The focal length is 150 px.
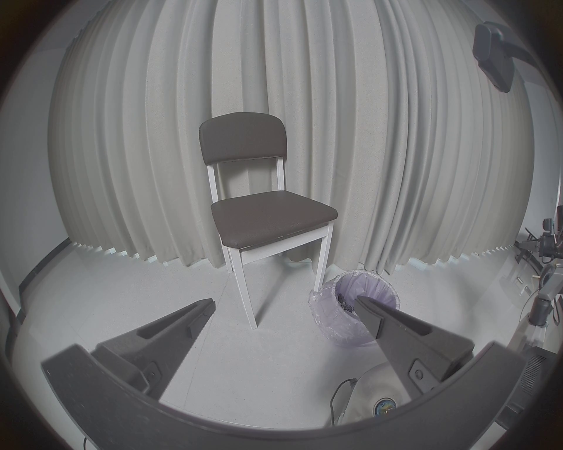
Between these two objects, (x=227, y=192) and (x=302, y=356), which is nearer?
(x=302, y=356)

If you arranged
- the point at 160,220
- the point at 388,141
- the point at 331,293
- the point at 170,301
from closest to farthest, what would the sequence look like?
the point at 331,293 → the point at 388,141 → the point at 170,301 → the point at 160,220

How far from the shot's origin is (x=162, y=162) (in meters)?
0.587

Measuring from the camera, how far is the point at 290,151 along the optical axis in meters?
0.652

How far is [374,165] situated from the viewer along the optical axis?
21.82 inches

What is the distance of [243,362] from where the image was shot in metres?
0.414

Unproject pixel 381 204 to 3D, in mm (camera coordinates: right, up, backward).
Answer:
(500, 102, -657)

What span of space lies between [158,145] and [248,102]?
473mm

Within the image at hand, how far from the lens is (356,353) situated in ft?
1.393

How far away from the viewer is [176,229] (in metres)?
0.749

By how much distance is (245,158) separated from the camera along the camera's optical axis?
623 mm

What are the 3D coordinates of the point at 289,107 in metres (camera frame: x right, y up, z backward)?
(0.037, 0.511, -0.549)

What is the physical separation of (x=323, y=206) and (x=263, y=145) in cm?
39.4

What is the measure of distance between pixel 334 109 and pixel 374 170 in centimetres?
30.0

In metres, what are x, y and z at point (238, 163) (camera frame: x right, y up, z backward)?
(-0.202, 0.297, -0.674)

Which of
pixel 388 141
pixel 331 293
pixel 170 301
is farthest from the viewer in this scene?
pixel 170 301

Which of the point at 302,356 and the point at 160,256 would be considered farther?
the point at 160,256

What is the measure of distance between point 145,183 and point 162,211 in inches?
7.04

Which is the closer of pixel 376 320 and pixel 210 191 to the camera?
pixel 376 320

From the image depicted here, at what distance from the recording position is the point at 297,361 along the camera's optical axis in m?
0.422

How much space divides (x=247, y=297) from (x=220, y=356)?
28.1 centimetres

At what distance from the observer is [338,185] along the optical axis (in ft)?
2.005

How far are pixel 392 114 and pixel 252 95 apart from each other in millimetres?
623
